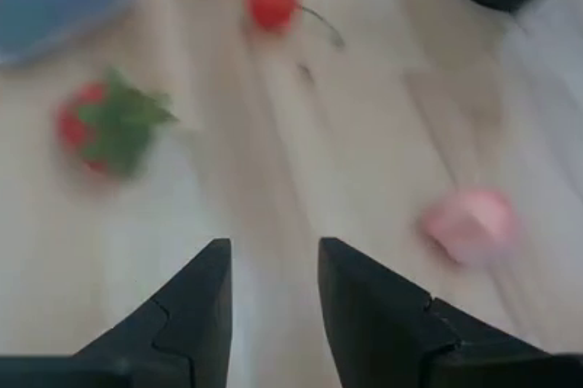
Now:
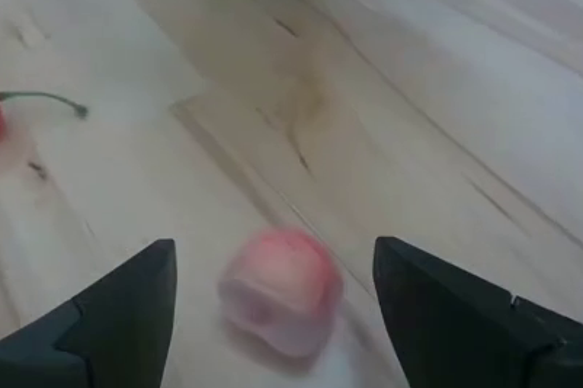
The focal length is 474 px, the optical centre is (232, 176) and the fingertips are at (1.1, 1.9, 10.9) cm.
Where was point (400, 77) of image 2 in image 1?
[553, 125]
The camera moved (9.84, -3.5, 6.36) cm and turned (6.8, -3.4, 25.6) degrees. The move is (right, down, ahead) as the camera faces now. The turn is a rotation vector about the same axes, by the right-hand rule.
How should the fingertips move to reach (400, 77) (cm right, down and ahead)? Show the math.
Same point in image 1: (553, 125)
Lens distortion: small
Without the rotation = (553, 125) rotated by (-6.8, 3.4, -25.6) degrees = (544, 37)
Disparity in x = 544 − 400 = 144 px
Pixels from centre = 544 − 232 = 312 px
Depth = (focal length × move right − pixels from centre × move ahead) ÷ disparity = (474 × 9.84 − 312 × 6.36) ÷ 144 = (4664.16 − 1984.32) ÷ 144 = 2679.84 ÷ 144 = 18.6 cm
Right of the camera = (x − centre x) × depth ÷ focal length = (400 − 232) × 18.6 ÷ 474 = 6.6 cm
Down from the camera = (y − centre y) × depth ÷ focal length = (77 − 176) × 18.6 ÷ 474 = -3.9 cm
Offset = (right, down, depth) − fingertips = (6.6, -3.9, 18.6) − (1.1, 1.9, 10.9) = (5.5, -5.8, 7.7) cm
Between the fingers? no
